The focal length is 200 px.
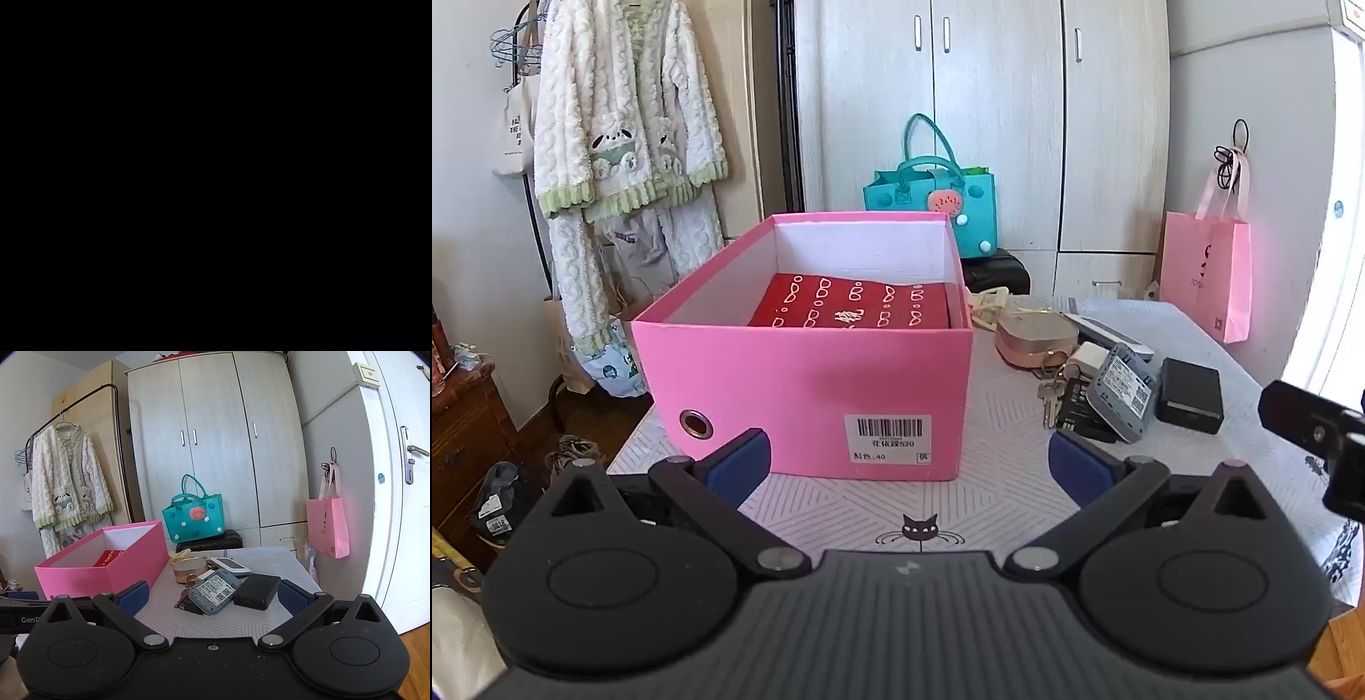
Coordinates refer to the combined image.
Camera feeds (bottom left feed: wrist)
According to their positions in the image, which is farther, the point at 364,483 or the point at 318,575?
the point at 318,575

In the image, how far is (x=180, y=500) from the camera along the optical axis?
1.195 metres

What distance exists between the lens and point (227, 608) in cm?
31.5

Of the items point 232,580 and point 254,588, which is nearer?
point 254,588

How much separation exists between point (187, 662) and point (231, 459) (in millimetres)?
1194

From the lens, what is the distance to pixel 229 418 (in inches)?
41.34

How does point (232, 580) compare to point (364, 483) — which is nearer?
point (232, 580)

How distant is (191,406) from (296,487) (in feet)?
2.712

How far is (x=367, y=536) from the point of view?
60.0 centimetres

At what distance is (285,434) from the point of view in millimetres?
1072

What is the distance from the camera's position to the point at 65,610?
0.219ft

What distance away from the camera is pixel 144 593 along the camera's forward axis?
0.116m

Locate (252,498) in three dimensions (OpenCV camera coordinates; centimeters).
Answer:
(24.4, -23.9, 119.6)

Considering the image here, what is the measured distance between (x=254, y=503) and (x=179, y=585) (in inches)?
36.03

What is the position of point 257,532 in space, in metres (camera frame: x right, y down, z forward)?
(0.288, -0.028, 1.261)

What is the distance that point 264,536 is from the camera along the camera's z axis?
127.0cm

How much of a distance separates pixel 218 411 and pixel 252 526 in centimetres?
75.4
